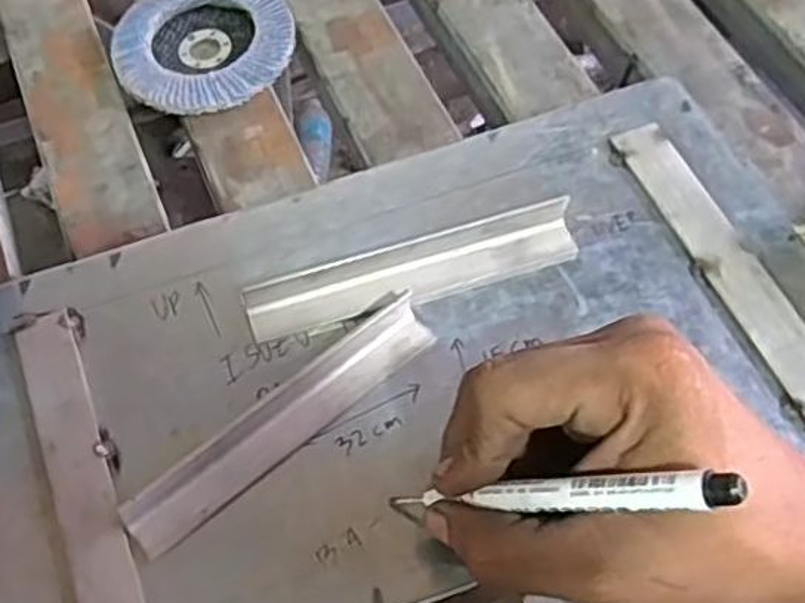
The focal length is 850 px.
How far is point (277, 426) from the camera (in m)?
0.34
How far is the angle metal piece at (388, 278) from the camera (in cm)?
37.6
